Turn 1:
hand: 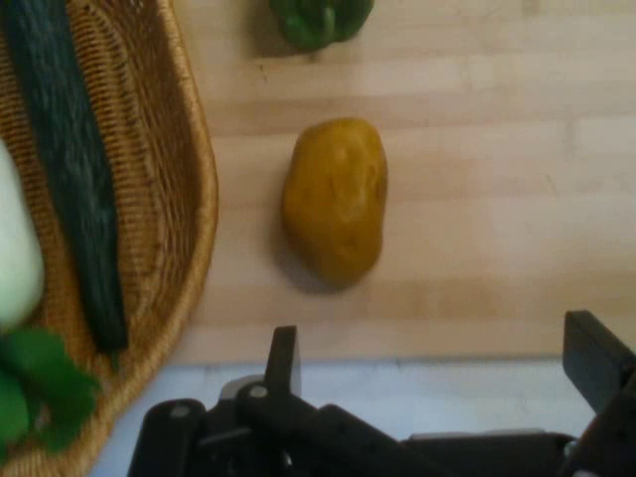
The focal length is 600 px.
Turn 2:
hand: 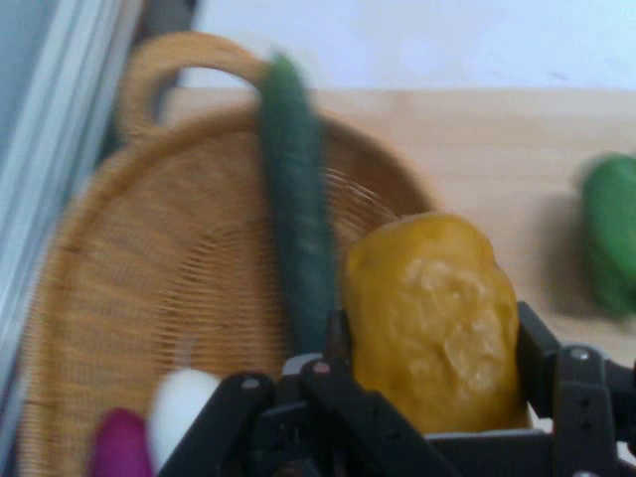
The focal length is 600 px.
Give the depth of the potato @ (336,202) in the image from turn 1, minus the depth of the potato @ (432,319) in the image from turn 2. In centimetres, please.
16.3 cm
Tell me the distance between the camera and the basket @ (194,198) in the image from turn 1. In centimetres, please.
About 34.6 cm
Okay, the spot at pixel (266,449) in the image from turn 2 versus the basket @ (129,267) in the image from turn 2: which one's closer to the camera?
The spot at pixel (266,449) in the image from turn 2
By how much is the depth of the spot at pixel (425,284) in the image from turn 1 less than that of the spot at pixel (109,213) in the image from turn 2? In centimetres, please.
6.2 cm
